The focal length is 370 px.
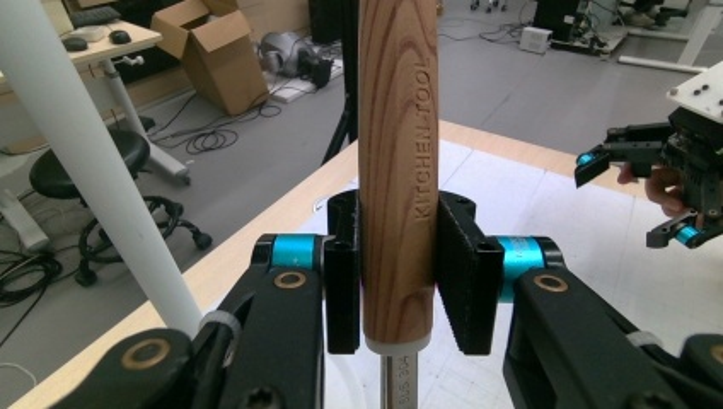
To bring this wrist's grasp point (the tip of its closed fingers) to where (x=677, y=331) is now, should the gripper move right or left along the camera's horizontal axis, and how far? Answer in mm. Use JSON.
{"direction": "right", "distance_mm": 321}

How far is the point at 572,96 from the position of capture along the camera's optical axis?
229.6 centimetres

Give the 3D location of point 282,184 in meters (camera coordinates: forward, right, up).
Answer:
(1.686, -0.363, 0.090)

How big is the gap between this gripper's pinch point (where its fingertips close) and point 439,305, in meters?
0.336

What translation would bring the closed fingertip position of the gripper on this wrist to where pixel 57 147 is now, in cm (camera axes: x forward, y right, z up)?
(2.0, -12.1, 2.8)

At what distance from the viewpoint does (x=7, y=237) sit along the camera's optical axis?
1.417 meters

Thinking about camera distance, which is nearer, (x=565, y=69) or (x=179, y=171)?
(x=179, y=171)

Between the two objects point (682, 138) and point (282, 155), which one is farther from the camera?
point (282, 155)

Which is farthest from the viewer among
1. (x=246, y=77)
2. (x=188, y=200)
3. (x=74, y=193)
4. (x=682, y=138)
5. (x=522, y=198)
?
(x=246, y=77)

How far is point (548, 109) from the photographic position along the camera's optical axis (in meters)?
2.162

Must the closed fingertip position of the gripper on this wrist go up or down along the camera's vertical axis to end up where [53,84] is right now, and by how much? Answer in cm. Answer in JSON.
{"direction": "up", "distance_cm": 4.7}

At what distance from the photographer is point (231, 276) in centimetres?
46.5

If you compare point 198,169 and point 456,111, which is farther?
point 456,111

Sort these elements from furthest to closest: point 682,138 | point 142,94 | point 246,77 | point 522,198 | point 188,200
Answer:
1. point 142,94
2. point 246,77
3. point 188,200
4. point 522,198
5. point 682,138

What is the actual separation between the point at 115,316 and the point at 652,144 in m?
1.407

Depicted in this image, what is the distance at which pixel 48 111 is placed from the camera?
124 millimetres

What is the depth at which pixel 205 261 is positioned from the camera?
49.9cm

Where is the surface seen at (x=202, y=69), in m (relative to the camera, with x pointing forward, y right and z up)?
(2.038, -0.885, 0.752)

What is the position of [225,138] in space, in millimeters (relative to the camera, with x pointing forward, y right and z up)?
(2020, -744, 360)

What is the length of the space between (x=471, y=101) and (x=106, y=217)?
235.6cm

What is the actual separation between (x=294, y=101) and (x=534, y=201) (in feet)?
6.693

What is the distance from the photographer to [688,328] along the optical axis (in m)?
0.388

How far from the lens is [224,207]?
1.580 m

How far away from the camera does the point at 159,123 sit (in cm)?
218.5

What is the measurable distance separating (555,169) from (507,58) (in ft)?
8.425

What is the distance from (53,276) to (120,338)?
46.86 inches

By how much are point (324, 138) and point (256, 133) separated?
394 millimetres
